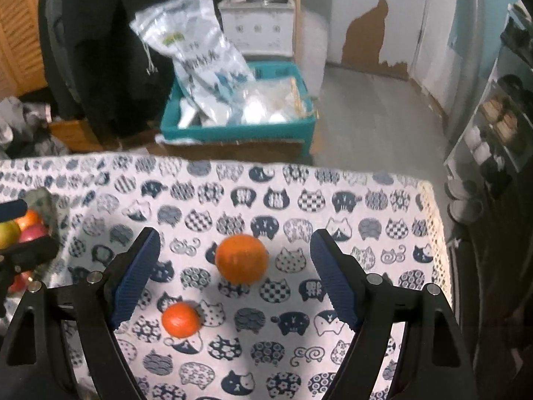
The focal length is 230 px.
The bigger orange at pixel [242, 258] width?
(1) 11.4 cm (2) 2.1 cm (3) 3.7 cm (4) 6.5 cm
(4)
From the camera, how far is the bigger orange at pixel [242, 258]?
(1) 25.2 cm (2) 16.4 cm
(1)
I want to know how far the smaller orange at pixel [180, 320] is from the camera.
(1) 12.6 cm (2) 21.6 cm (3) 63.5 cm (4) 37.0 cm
(2)
